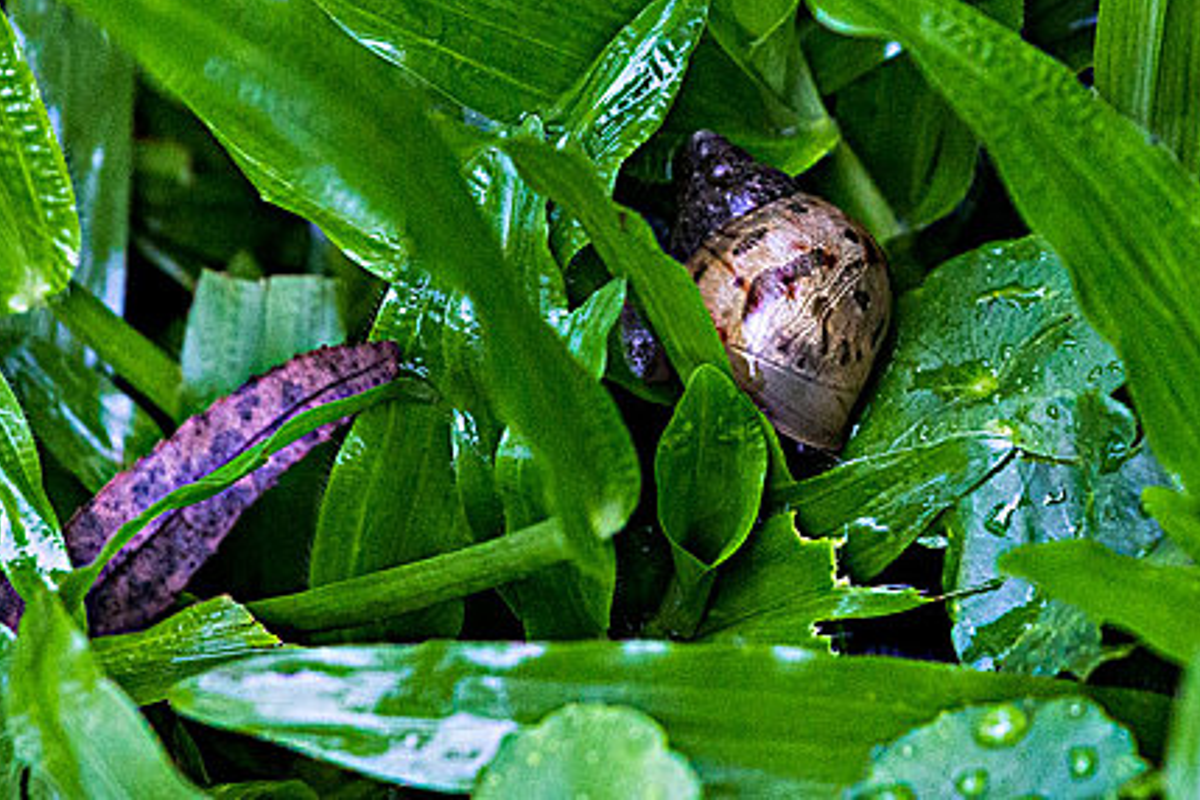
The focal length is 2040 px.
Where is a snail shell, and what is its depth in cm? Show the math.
Pixel: (781, 286)
Edge pixels: (706, 132), (843, 440)
Span in pixels = √((843 - 706)² + (440 - 132)²) = 337 px
Actual span ≈ 3.2 cm
Depth = focal length × actual span / span in pixels = 2040 × 3.2 / 337 = 19.4 cm
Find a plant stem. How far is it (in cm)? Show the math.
Pixel: (418, 583)
Edge pixels: (264, 622), (566, 544)
Span in pixels = √((566 - 264)² + (622 - 544)²) = 312 px
Actual span ≈ 2.8 cm
Depth = focal length × actual span / span in pixels = 2040 × 2.8 / 312 = 18.3 cm
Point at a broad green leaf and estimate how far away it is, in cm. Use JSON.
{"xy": [1125, 253], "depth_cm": 16.1}
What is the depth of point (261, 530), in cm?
20.2
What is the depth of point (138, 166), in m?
0.23
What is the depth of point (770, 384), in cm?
19.1
